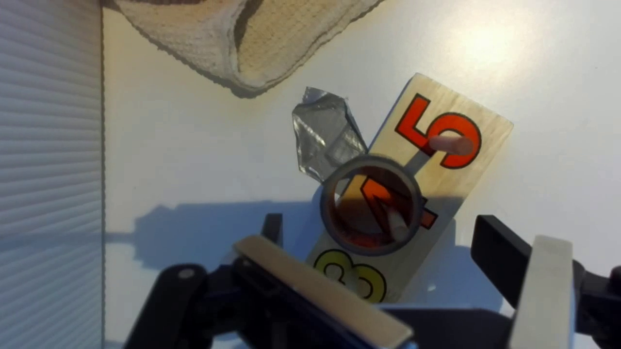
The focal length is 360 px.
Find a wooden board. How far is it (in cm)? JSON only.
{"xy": [434, 112], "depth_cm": 18.0}
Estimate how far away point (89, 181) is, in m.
0.209
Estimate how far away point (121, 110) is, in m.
0.216
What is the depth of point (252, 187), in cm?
20.7
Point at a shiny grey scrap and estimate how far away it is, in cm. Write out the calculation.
Pixel: (328, 138)
Edge pixels: (296, 143), (353, 117)
Size in the image = sqrt((353 - 296)^2 + (143 - 117)^2) = 63 px
True size ≈ 3.4 cm
Distance from the camera = focal length * true size / size in the image = 360 * 3.4 / 63 = 19.4 cm
